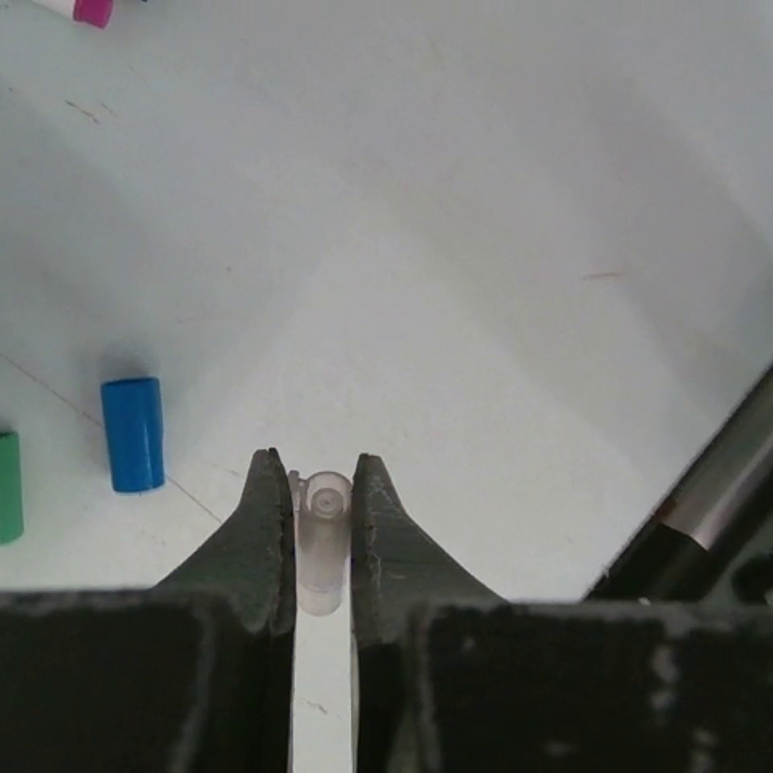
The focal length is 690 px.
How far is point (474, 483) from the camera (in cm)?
23.7
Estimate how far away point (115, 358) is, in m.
0.199
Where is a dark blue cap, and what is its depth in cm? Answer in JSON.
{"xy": [132, 414], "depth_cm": 19.0}
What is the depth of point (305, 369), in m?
0.215
